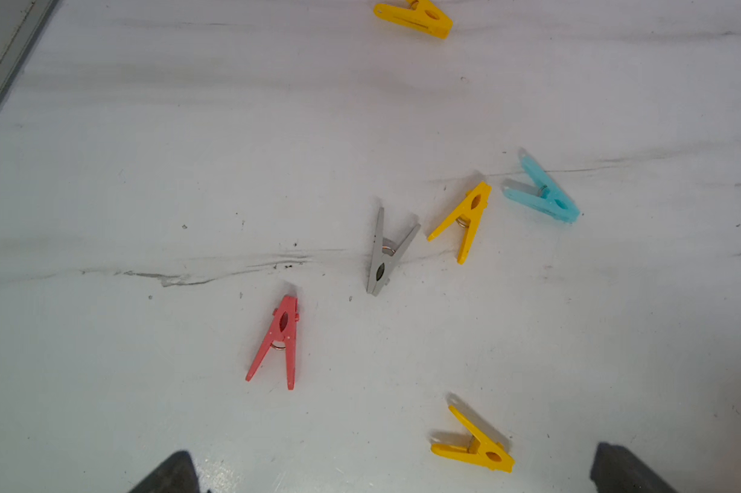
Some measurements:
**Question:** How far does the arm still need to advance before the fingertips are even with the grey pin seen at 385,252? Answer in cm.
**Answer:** Something like 18.2 centimeters.

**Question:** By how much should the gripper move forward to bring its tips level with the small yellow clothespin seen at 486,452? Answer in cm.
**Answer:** Close to 11.9 centimeters.

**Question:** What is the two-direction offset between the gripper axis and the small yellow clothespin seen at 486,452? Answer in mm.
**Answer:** It's 70 millimeters to the right and 158 millimeters down in the gripper's frame.

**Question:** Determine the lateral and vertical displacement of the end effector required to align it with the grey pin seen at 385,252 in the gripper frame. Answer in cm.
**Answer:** To line the gripper up with the grey pin seen at 385,252 in its own frame, it should move 0.3 centimeters to the right and 4.9 centimeters down.

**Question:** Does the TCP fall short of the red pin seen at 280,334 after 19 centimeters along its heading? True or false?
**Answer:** False

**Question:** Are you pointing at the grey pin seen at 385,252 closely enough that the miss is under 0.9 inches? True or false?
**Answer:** False

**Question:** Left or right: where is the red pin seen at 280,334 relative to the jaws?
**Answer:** For the red pin seen at 280,334, it's left.

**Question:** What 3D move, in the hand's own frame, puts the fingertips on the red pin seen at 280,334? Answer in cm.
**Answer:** The hand-frame displacement from the fingertips to the red pin seen at 280,334 is 6.4 centimeters to the left, 8.2 centimeters down and 14.1 centimeters forward.

